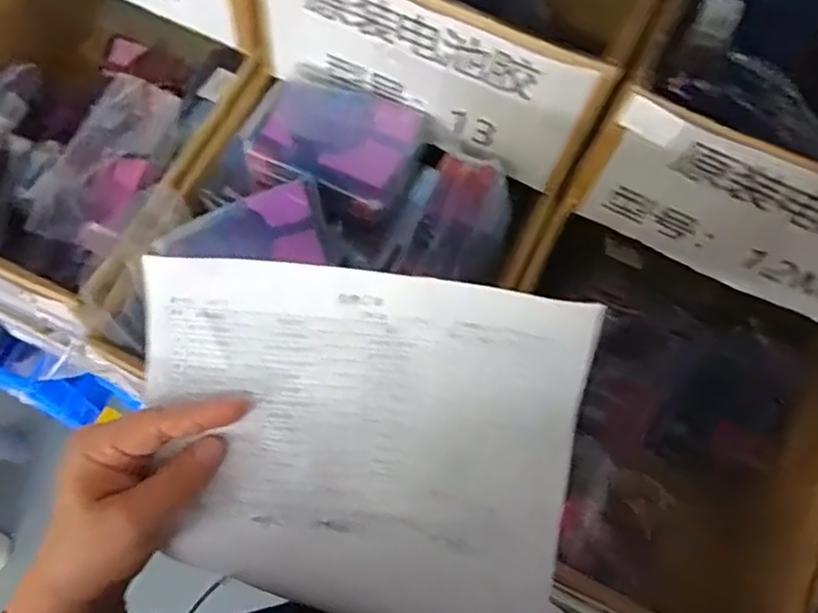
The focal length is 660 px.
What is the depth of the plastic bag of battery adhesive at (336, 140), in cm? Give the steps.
Endpoints: (264, 114), (415, 172)
Physical size ≈ 10.6 cm
Apparent size = √((415 − 264)² + (172 − 114)²) = 162 px
Depth = focal length × physical size ÷ apparent size = 660 × 10.6 ÷ 162 = 43.2 cm
